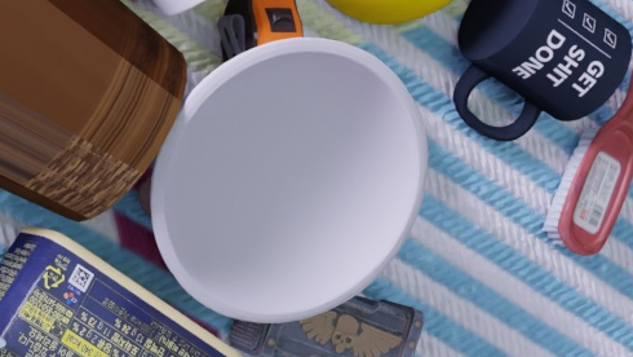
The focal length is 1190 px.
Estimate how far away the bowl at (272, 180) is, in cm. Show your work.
Edges: (288, 38), (288, 321)
Actual size ≈ 14.5 cm
Size in the image = 321 − 38 = 283 px
Depth = focal length × actual size / size in the image = 1190 × 14.5 / 283 = 61.0 cm
